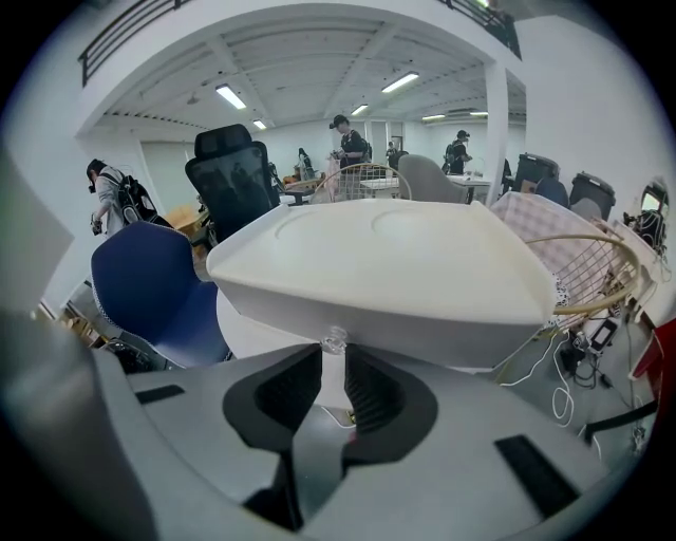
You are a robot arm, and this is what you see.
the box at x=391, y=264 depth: 10 centimeters.
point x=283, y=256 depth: 12 centimeters.
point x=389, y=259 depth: 10 centimeters.
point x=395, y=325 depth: 8 centimeters.
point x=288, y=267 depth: 11 centimeters.
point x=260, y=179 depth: 91 centimeters.
